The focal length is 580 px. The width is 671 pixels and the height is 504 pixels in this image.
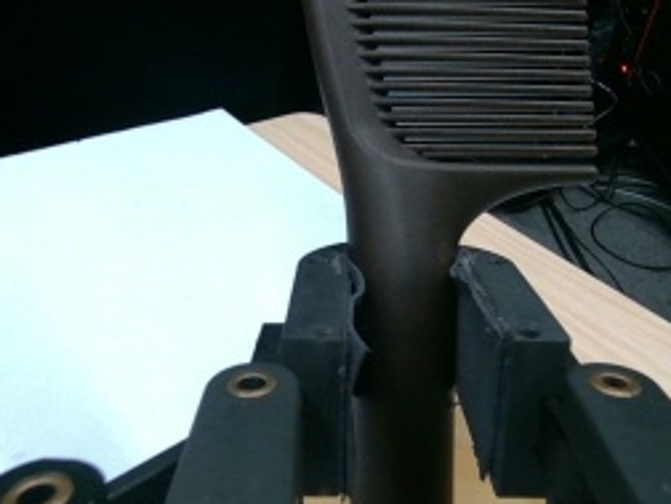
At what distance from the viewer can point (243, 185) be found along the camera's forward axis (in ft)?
1.31

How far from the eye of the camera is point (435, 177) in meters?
0.10

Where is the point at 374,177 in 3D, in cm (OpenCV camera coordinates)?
(0.7, -1.2, 9.7)

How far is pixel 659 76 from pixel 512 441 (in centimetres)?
178.2

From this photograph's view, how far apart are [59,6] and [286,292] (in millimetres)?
547

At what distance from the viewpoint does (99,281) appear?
313mm

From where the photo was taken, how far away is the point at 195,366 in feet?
0.88

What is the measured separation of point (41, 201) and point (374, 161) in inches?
13.25

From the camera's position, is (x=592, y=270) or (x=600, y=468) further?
(x=592, y=270)

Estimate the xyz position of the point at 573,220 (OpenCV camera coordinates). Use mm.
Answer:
(664, -89, 1590)

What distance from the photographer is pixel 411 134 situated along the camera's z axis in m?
0.10

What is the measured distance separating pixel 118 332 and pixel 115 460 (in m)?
0.07

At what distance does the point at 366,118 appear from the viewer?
3.88 inches

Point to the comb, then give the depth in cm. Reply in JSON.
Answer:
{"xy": [456, 62], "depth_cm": 10.1}

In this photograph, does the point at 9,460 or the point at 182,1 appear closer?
the point at 9,460

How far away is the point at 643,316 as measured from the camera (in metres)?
0.34

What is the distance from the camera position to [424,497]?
98 millimetres

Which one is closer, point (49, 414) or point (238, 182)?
point (49, 414)
